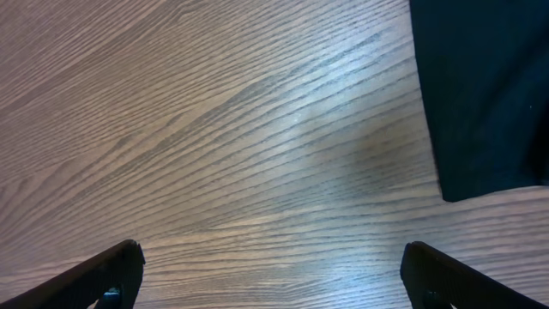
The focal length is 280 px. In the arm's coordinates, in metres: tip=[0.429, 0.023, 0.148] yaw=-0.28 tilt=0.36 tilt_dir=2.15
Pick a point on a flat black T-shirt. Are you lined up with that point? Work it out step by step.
Flat black T-shirt: at (480, 94)
Going straight down, the gripper lands at: (322, 159)
Offset right in the picture ≈ 0.111 m
Offset up in the picture ≈ 0.056 m
Picture right, in the arm's axes = (cos(yaw), sin(yaw)) = (cos(-0.28), sin(-0.28)) = (0.961, -0.276)
Picture up, in the arm's axes = (-sin(yaw), cos(yaw)) = (0.276, 0.961)
Move = offset right × picture right + offset up × picture up = 0.111 × (0.961, -0.276) + 0.056 × (0.276, 0.961) = (0.122, 0.023) m
New position = tip + move = (0.429, 0.023) + (0.122, 0.023) = (0.551, 0.046) m
Length of the move = √(0.122² + 0.023²) = 0.124 m
Lined up (within 0.02 m)? 0.124 ≥ 0.02, so no
